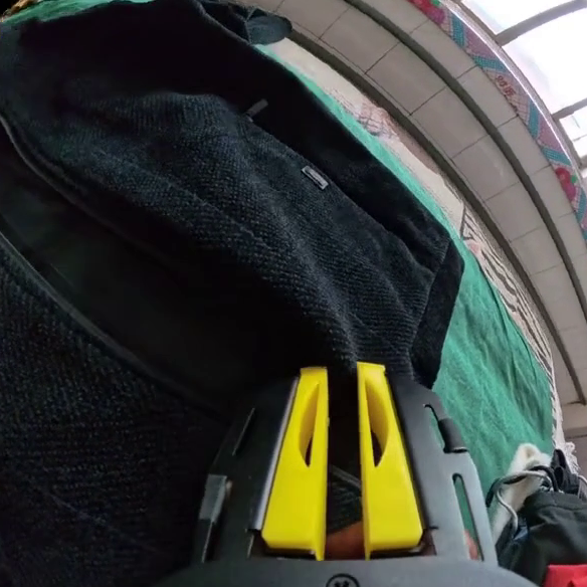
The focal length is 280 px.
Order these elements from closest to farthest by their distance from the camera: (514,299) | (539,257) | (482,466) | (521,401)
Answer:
(482,466) < (521,401) < (514,299) < (539,257)

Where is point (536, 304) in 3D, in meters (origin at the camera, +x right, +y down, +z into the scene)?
(1.502, -0.036, 1.377)

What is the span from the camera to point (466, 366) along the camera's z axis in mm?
381

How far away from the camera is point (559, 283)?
120.6 cm

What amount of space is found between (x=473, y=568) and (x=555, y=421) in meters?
0.941

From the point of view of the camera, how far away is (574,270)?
110.5 centimetres

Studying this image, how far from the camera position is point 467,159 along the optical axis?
3.766 ft

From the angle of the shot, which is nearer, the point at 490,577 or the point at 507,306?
the point at 490,577

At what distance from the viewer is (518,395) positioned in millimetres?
453

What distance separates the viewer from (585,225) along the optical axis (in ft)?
3.112

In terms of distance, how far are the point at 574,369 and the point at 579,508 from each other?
7.272ft

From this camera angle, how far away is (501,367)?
446 mm

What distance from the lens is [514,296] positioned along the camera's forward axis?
2.257ft

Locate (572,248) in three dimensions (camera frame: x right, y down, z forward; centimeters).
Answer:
(142.8, -36.6, 105.5)

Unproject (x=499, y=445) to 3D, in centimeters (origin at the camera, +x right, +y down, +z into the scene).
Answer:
(34.7, 24.2, 34.5)

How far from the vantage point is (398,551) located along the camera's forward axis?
0.043 meters

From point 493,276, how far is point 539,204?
0.892 meters

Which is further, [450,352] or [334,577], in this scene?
[450,352]

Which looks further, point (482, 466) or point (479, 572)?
point (482, 466)

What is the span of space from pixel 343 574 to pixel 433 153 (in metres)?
1.533

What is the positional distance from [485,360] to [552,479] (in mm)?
247

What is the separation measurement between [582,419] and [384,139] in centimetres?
280.6

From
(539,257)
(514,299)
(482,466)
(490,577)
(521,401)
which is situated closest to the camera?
(490,577)
